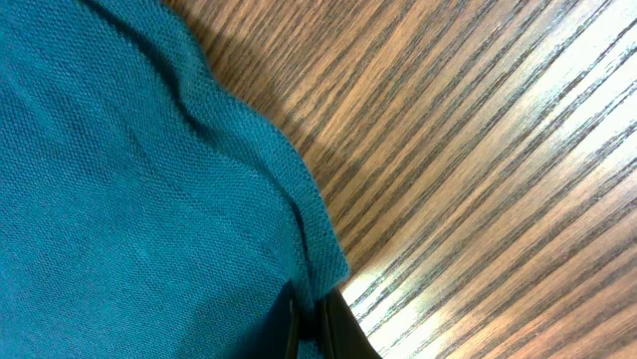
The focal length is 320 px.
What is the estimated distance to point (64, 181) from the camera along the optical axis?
9.6cm

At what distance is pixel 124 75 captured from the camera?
8.2 centimetres

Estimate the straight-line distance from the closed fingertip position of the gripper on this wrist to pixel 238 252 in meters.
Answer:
0.026

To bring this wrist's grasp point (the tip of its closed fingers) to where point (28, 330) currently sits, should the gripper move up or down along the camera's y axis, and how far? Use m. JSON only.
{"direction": "down", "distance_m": 0.022}

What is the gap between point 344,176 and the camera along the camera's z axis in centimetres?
8.7

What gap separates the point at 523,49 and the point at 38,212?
144 mm

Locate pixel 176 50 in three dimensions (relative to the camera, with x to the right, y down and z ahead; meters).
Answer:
(-0.035, -0.032, 0.080)

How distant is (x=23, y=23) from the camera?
0.265ft

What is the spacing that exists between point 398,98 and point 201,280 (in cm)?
7.9

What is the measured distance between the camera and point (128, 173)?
9.2 centimetres

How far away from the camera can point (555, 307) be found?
0.092 m

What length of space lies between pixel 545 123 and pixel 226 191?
0.083 meters

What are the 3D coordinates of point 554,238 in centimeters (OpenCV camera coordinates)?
(6.4, 1.6, 8.6)

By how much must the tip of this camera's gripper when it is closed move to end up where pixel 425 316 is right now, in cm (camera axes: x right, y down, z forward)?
(3.4, 0.7, 0.3)

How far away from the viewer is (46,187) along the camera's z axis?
9.8 centimetres

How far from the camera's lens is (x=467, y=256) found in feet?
0.297

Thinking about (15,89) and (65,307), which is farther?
(65,307)

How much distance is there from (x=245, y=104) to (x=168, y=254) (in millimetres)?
53

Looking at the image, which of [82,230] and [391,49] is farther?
[82,230]

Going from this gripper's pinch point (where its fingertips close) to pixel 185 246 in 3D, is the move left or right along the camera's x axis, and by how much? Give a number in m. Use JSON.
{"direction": "left", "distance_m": 0.039}

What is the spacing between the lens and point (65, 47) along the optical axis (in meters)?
0.082

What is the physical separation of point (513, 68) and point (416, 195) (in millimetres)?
38

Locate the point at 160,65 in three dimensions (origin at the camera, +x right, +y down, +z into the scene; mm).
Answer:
(-40, -29, 83)

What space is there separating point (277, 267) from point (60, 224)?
0.071m

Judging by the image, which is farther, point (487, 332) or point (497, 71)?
point (487, 332)
